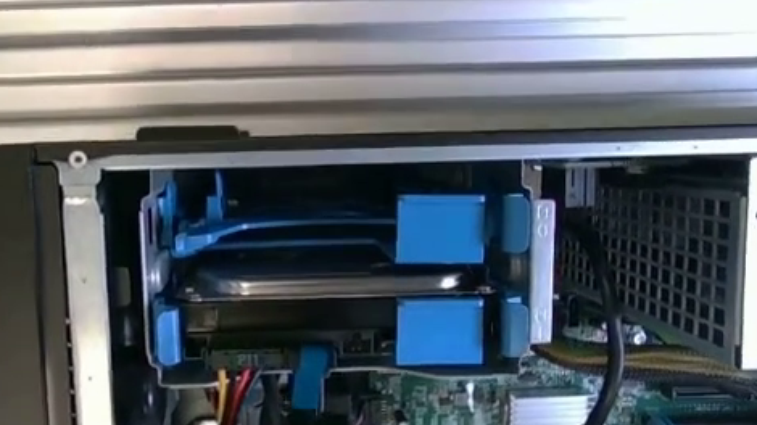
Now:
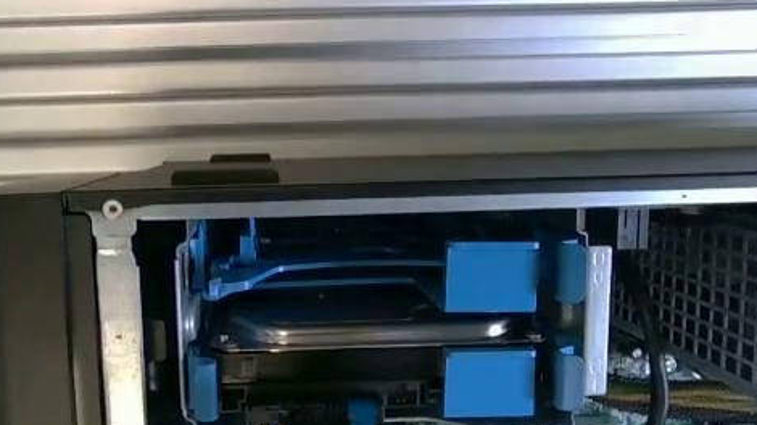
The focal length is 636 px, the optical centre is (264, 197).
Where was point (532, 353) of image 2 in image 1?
[480, 302]
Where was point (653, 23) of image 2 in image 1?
[624, 6]
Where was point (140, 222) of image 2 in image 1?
[105, 172]
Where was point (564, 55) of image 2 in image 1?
[537, 37]
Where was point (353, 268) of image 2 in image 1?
[315, 226]
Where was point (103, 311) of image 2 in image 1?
[69, 257]
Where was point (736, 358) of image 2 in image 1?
[681, 312]
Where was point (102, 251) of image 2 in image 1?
[68, 200]
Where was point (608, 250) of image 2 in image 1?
[551, 203]
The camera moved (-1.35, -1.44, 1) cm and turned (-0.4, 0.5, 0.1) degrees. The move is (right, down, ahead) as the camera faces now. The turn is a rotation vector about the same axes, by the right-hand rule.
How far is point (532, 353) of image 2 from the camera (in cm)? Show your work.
Match in image 1: (480, 302)
Lens distortion: small
Without the rotation = (480, 302) rotated by (0.4, -0.5, -0.1) degrees = (474, 297)
Shift in x = 474 - 532 = -58 px
Pixels from centre = 474 - 264 = 210 px
Depth = (focal length · move right - pixels from centre · move ahead) / shift = (636 · (-1.35) - 210 · 1) / (-58) = (-858.6 - 210) / (-58) = -1068.6 / (-58) = 18.4 cm
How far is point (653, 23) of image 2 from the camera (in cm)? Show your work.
Match in image 1: (624, 6)
Lens distortion: small
Without the rotation = (624, 6) rotated by (0.4, -0.5, -0.1) degrees = (617, 1)
Shift in x = 617 - 653 = -36 px
Pixels from centre = 617 - 264 = 353 px
Depth = (focal length · move right - pixels from centre · move ahead) / shift = (636 · (-1.35) - 353 · 1) / (-36) = (-858.6 - 353) / (-36) = -1211.6 / (-36) = 33.7 cm
